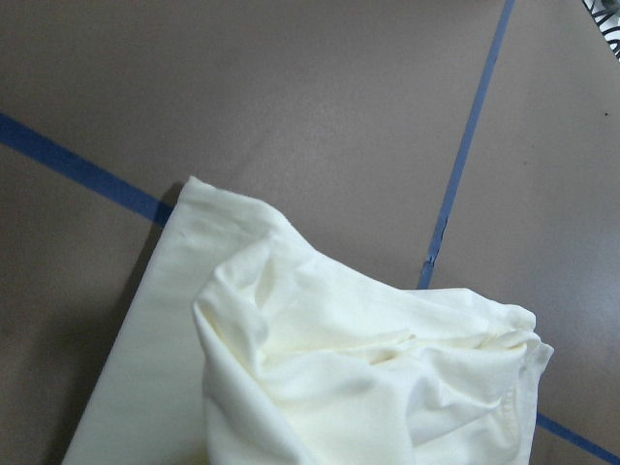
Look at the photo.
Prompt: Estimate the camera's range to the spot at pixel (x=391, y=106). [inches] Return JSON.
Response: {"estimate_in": 10.7}

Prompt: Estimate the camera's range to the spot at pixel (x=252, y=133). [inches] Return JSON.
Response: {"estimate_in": 8.4}

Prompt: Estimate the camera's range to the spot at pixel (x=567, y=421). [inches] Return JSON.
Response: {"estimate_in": 15.3}

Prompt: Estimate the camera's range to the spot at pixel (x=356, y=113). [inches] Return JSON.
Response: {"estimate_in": 10.0}

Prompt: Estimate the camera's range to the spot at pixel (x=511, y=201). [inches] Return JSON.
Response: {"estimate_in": 13.7}

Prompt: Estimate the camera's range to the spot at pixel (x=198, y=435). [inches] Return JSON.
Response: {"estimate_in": 7.4}

